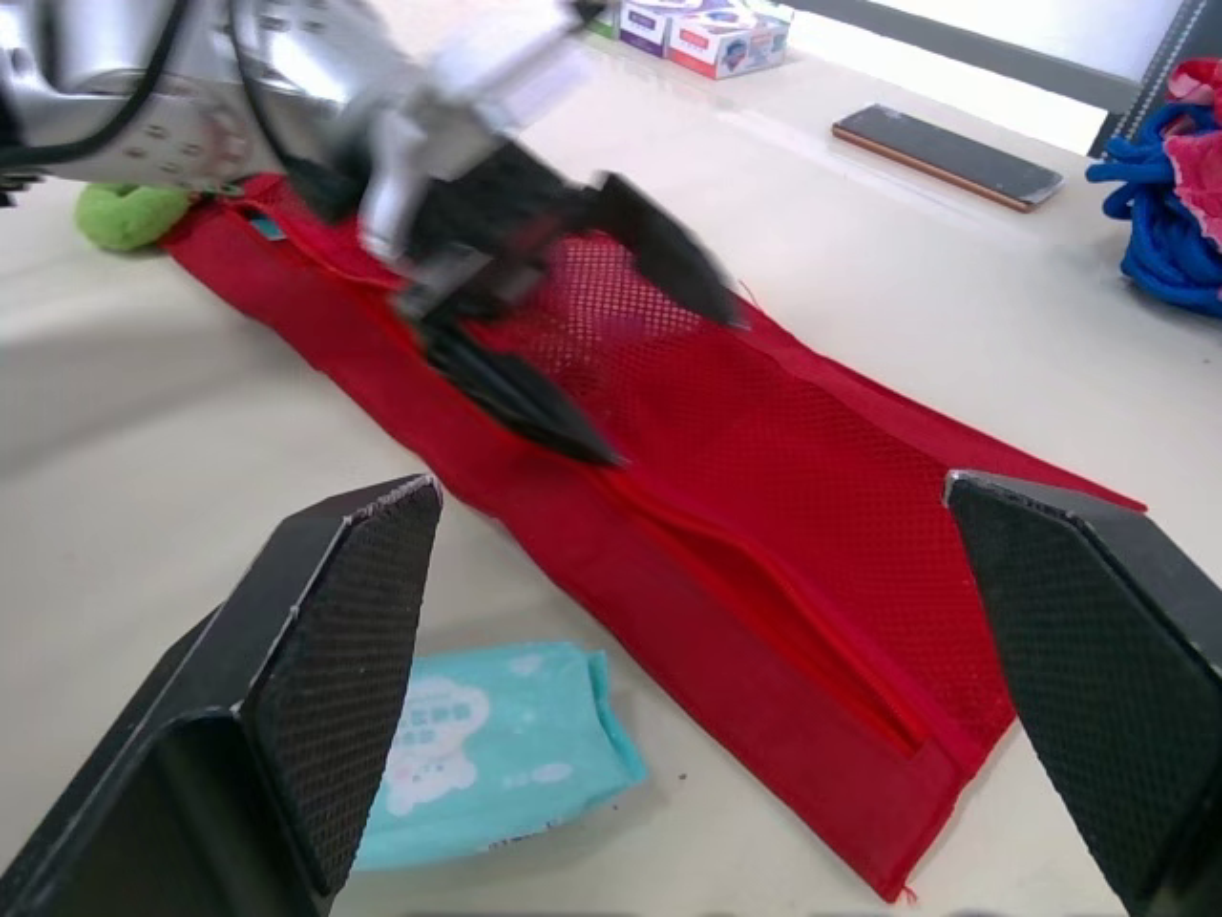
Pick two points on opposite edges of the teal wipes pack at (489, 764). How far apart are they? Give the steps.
True size ≈ 5.0 cm
Endpoints: (467, 653), (505, 842)
Size in pixels = √((505 - 467)² + (842 - 653)²) = 193 px
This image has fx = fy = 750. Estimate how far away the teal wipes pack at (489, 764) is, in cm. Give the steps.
Distance = focal length × true size / size in pixels = 750 × 5.0 / 193 = 19.4 cm
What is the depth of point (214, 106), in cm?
25.9
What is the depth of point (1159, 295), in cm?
41.1
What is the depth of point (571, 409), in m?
0.275
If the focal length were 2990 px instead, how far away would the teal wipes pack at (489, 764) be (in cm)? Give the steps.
Distance = focal length × true size / size in pixels = 2990 × 5.0 / 193 = 77.5 cm
